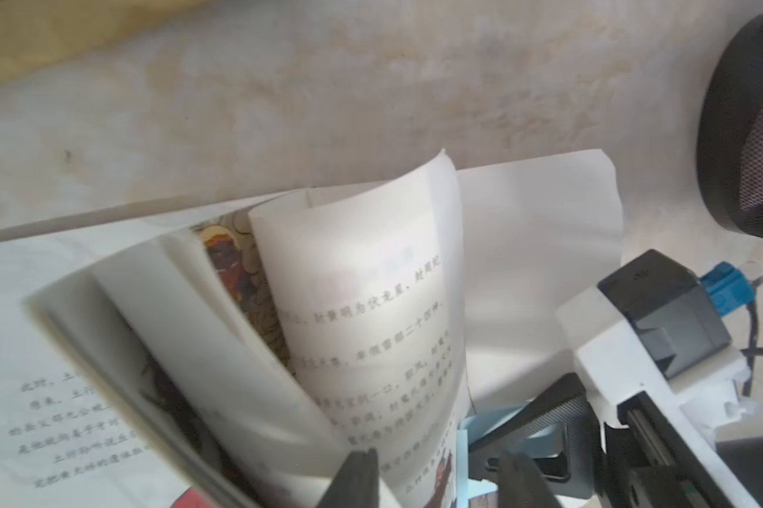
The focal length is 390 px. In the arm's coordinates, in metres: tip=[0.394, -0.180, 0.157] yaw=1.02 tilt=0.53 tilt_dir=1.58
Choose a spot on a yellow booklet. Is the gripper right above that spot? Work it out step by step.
Yellow booklet: pixel (34, 20)
Going straight down, the gripper lands at: (353, 348)
Gap right in the image ≈ -0.095 m
Gap up in the image ≈ 0.112 m
Image right, in the arm's axes = (cos(yaw), sin(yaw)) = (cos(1.02), sin(1.02)) = (0.523, 0.852)
Image up, in the arm's axes = (-sin(yaw), cos(yaw)) = (-0.852, 0.523)
Move = gap right × image right + gap up × image up = -0.095 × (0.523, 0.852) + 0.112 × (-0.852, 0.523) = (-0.145, -0.022) m
Goal = tip + move = (0.394, -0.180) + (-0.145, -0.022) = (0.249, -0.202) m
Distance to move = √((-0.145)² + (-0.022)²) = 0.147 m
Lined up (within 0.02 m)? 0.147 ≥ 0.02, so no
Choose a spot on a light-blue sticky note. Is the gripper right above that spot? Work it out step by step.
Light-blue sticky note: pixel (485, 422)
Going straight down, the gripper lands at: (353, 348)
Gap right in the image ≈ 0.079 m
Gap up in the image ≈ -0.071 m
Image right, in the arm's axes = (cos(yaw), sin(yaw)) = (cos(1.02), sin(1.02)) = (0.523, 0.852)
Image up, in the arm's axes = (-sin(yaw), cos(yaw)) = (-0.852, 0.523)
Move = gap right × image right + gap up × image up = 0.079 × (0.523, 0.852) + (-0.071) × (-0.852, 0.523) = (0.102, 0.030) m
Goal = tip + move = (0.394, -0.180) + (0.102, 0.030) = (0.496, -0.150) m
Distance to move = √(0.102² + 0.030²) = 0.106 m
Lined up (within 0.02 m)? 0.106 ≥ 0.02, so no
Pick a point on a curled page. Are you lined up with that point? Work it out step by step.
Curled page: pixel (369, 306)
Going straight down, the gripper lands at: (353, 348)
Gap right in the image ≈ 0.006 m
Gap up in the image ≈ 0.015 m
Image right, in the arm's axes = (cos(yaw), sin(yaw)) = (cos(1.02), sin(1.02)) = (0.523, 0.852)
Image up, in the arm's axes = (-sin(yaw), cos(yaw)) = (-0.852, 0.523)
Move = gap right × image right + gap up × image up = 0.006 × (0.523, 0.852) + 0.015 × (-0.852, 0.523) = (-0.010, 0.013) m
Goal = tip + move = (0.394, -0.180) + (-0.010, 0.013) = (0.384, -0.167) m
Distance to move = √((-0.010)² + 0.013²) = 0.016 m
Lined up (within 0.02 m)? 0.016 < 0.02, so yes
